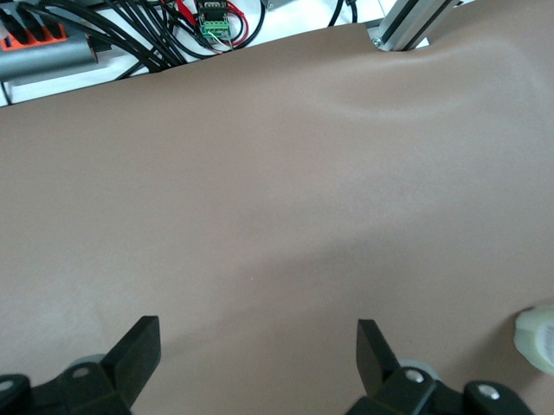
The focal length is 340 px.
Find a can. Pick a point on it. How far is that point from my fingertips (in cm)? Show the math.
Where the fingertips would meet: at (258, 337), depth ~ 16.4 cm
Can: at (537, 339), depth ~ 35.5 cm
Forward = object depth - fingertip depth = 35.5 - 16.4 = 19.1 cm
Right of the fingertips ~ 28.6 cm
Down from the fingertips ~ 7.5 cm
Straight-line distance = sqrt(forward**2 + right**2 + down**2) = sqrt(19.1**2 + 28.6**2 + 7.5**2) = 35.2 cm
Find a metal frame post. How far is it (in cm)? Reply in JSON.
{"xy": [406, 22], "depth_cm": 36.5}
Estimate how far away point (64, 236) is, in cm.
32.9
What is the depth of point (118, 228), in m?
0.338
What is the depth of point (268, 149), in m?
0.375
